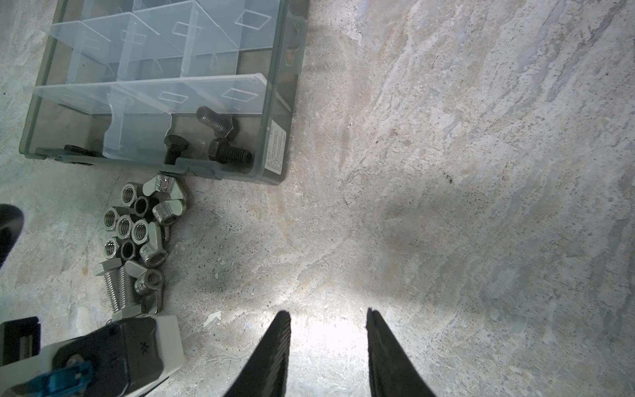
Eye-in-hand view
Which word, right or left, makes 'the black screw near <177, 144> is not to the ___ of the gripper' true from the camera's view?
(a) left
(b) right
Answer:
b
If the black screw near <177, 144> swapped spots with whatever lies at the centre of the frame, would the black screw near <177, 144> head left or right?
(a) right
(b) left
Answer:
a
